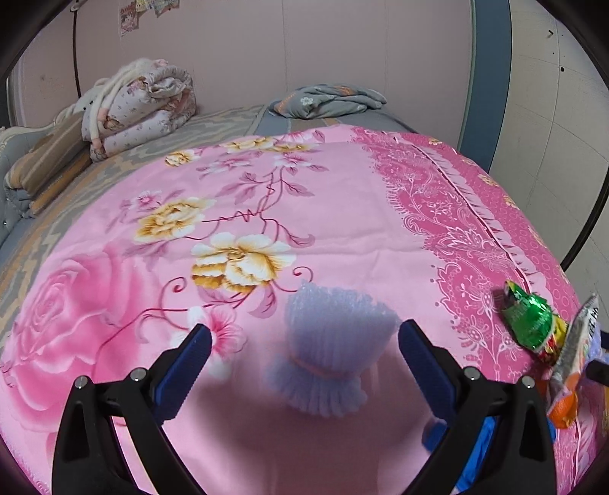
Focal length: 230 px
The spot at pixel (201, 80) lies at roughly 105.9cm from the camera.
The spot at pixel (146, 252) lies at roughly 22.2cm from the camera.
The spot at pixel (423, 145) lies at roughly 49.0cm from the camera.
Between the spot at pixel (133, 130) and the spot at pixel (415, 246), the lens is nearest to the spot at pixel (415, 246).
